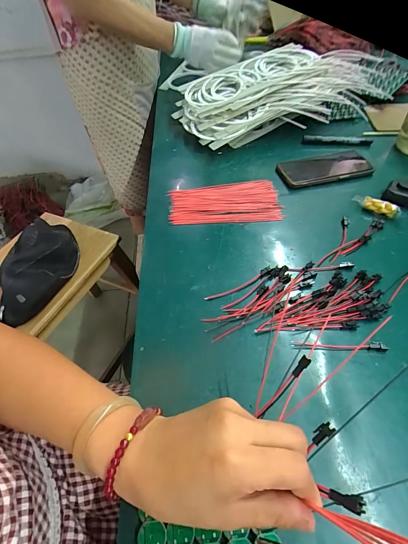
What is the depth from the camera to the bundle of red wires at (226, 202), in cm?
49.4
